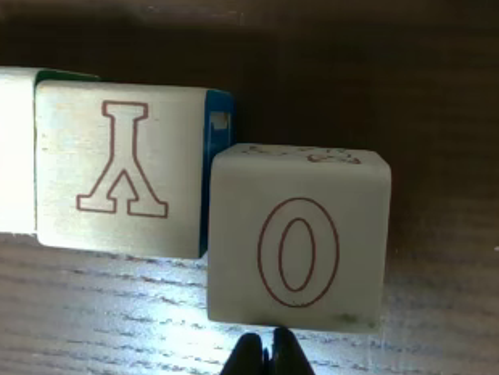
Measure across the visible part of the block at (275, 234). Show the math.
Actual size ≈ 2.9 cm
Edges: (209, 229), (386, 243)
Apparent size = √((386 - 209)² + (243 - 229)²) = 178 px
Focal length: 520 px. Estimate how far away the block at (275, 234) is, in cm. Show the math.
Depth = focal length × actual size / apparent size = 520 × 2.9 / 178 = 8.5 cm
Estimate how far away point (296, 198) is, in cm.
8.4
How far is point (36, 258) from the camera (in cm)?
12.6
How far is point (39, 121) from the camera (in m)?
0.089
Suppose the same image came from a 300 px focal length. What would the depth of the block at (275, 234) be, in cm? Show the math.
Depth = focal length × actual size / apparent size = 300 × 2.9 / 178 = 4.9 cm
